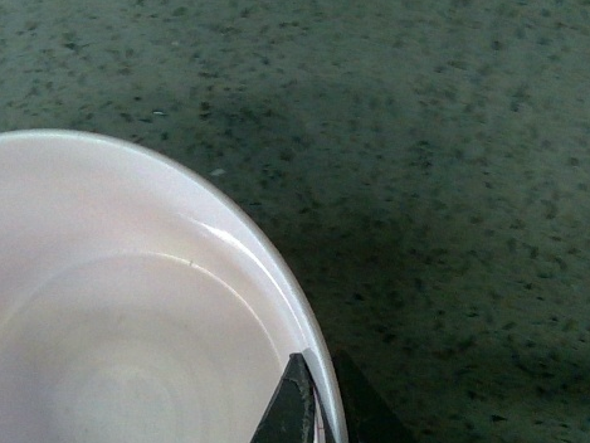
Operator: Okay, how far behind point (511, 267) does point (232, 135) sit, in cm?
Robot: 2.3 cm behind.
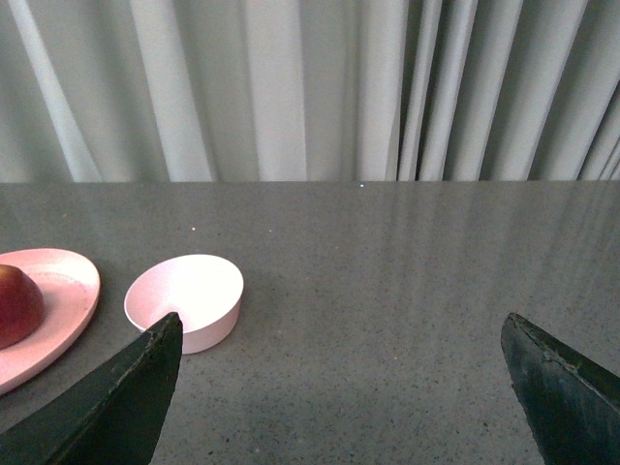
Operator: Okay, how far behind point (549, 276) does point (26, 148) sit, in cm?
Robot: 23.4 cm behind.
